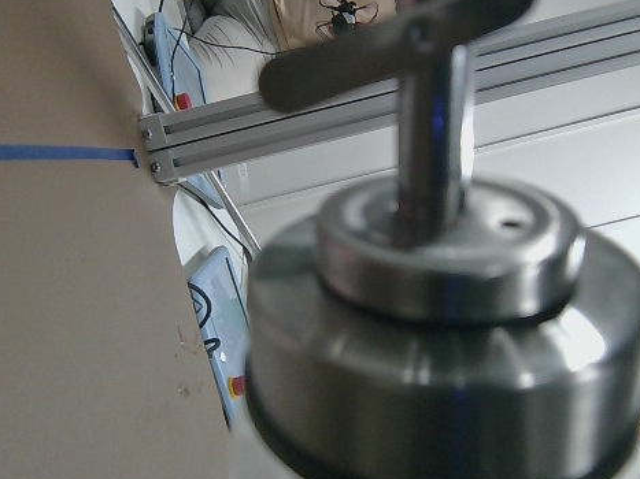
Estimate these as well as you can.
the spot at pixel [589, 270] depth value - 17 cm
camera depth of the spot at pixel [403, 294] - 15 cm
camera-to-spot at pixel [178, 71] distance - 108 cm
